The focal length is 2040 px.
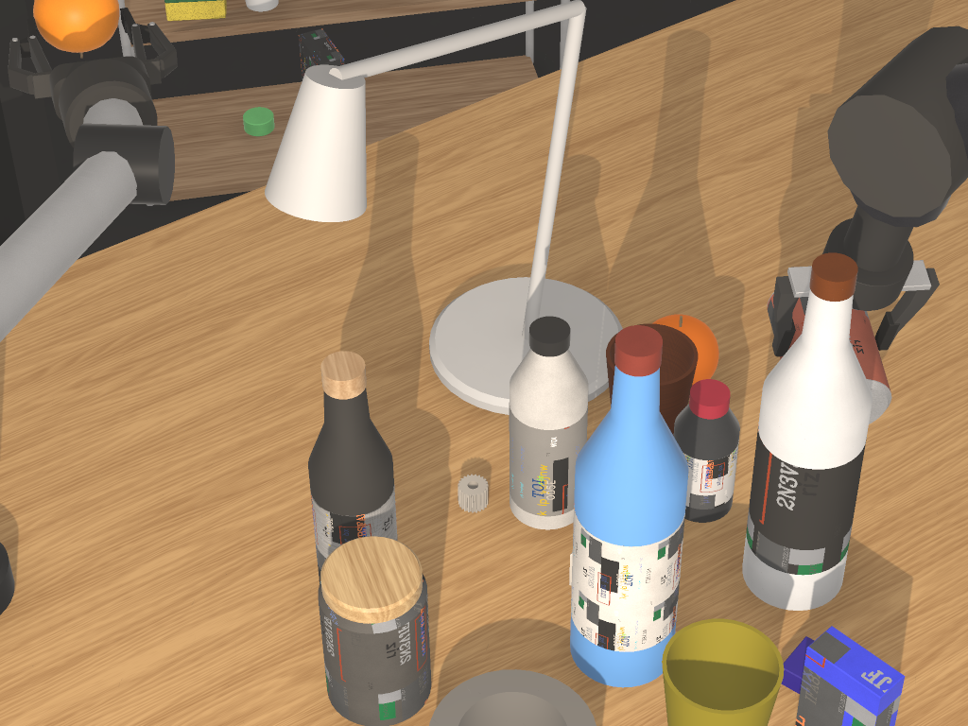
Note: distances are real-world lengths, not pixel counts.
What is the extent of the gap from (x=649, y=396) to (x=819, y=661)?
22.7 centimetres

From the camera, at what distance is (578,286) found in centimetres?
179.4

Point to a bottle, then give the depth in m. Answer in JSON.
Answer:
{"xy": [349, 463], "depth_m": 1.412}

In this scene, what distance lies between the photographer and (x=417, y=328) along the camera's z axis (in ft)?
5.76

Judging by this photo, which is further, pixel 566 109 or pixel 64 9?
pixel 64 9

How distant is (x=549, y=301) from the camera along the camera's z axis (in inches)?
69.00

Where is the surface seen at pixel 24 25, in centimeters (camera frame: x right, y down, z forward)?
(-60.8, -44.7, 270.0)

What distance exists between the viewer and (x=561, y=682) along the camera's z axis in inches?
55.53

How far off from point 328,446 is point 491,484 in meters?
0.24

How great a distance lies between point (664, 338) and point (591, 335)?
0.428ft

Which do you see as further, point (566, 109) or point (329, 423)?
point (566, 109)

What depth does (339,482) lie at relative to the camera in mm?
1419

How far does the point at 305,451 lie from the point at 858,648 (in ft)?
1.62

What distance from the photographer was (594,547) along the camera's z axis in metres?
1.38

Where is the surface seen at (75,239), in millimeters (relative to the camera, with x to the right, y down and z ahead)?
(-298, -90, 1488)

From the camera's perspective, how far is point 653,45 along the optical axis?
2069 millimetres

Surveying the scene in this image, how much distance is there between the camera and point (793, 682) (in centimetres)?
145.8

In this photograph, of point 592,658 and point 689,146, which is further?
point 689,146
